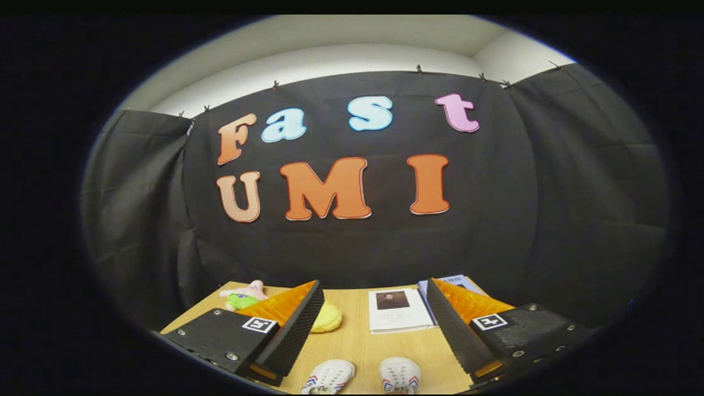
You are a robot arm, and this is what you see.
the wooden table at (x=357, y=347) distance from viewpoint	0.36 meters.
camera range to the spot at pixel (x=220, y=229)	0.79 meters.
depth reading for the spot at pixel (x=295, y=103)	0.72 meters.
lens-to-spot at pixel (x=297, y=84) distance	0.71 meters.
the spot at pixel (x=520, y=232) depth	0.64 meters.
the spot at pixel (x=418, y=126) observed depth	0.68 meters.
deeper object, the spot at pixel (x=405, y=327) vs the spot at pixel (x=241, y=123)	The spot at pixel (x=241, y=123).
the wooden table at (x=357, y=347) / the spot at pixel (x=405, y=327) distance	0.15 meters.
